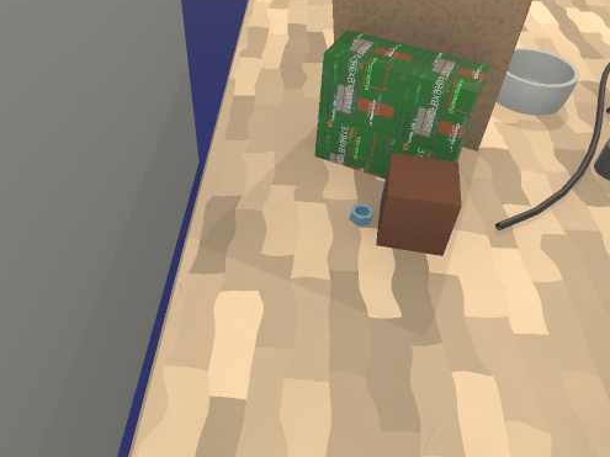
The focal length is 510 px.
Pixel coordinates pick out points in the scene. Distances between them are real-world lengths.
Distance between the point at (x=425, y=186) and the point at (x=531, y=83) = 18.4 centimeters
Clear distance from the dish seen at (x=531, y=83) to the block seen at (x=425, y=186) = 14.9 centimeters
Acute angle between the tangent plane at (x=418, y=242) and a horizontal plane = 90°
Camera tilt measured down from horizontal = 44°
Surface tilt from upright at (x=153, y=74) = 0°
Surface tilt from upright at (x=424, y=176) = 90°
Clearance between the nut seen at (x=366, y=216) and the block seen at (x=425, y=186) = 0.4 centimeters
